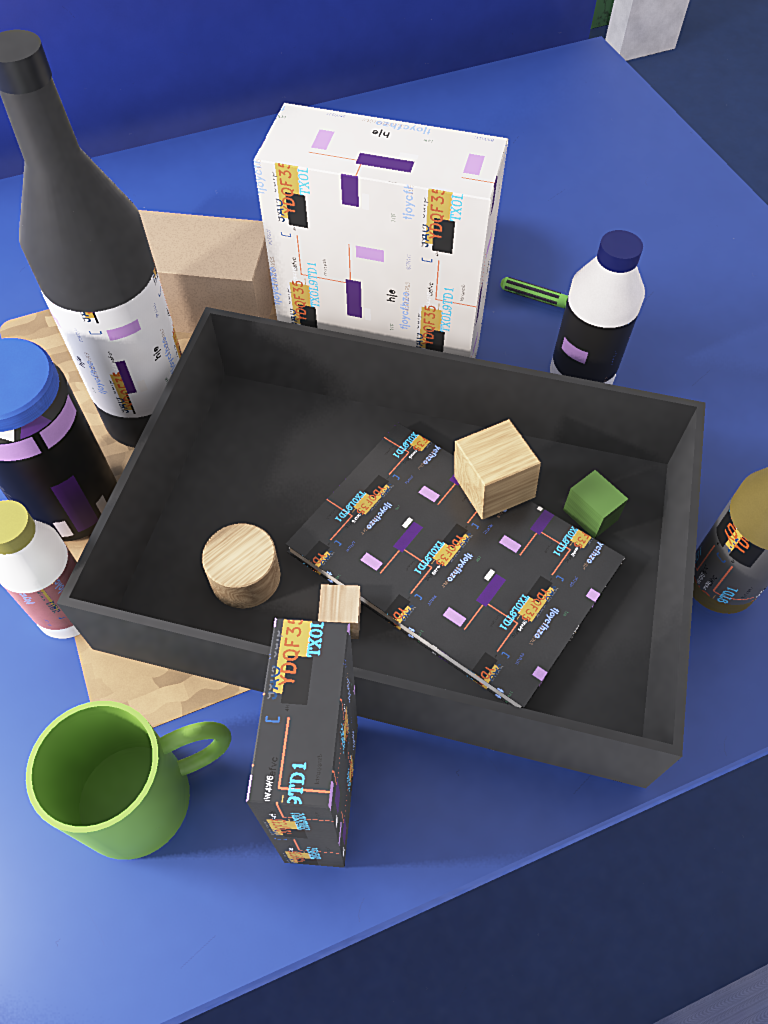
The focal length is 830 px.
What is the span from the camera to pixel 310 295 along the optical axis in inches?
24.65

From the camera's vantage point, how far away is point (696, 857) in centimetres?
137.9

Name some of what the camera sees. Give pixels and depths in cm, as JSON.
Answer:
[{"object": "block", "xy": [341, 606], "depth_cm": 55.9}, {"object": "screwdriver", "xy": [534, 292], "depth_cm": 74.3}]

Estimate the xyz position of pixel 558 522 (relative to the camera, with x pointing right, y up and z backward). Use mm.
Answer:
(129, -8, -611)

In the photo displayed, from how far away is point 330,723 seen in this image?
1.243 feet

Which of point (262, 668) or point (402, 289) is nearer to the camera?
point (262, 668)

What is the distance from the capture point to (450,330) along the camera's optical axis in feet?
2.034

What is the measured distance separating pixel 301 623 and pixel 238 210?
1.802 ft

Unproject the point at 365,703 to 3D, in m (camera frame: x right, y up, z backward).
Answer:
(-0.012, -0.121, -0.525)

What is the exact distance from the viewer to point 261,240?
68.9 centimetres

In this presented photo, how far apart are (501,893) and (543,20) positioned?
125.6 centimetres

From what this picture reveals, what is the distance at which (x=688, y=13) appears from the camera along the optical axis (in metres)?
2.728

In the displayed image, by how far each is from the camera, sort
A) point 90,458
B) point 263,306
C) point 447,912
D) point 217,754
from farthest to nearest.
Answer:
point 447,912, point 263,306, point 90,458, point 217,754

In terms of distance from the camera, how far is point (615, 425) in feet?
2.070

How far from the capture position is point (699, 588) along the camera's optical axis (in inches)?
23.10

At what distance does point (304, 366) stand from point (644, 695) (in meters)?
0.355

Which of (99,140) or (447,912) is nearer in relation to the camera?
(99,140)

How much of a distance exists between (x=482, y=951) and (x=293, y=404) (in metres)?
1.024
